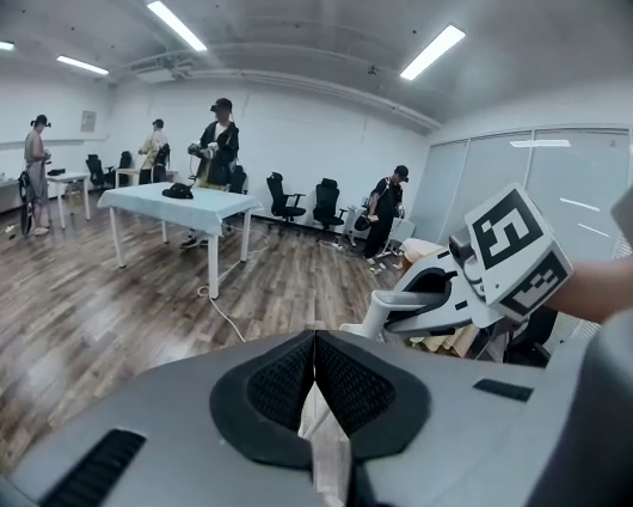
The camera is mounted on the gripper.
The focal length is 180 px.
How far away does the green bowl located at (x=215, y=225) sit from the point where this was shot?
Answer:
There isn't a green bowl in this view.
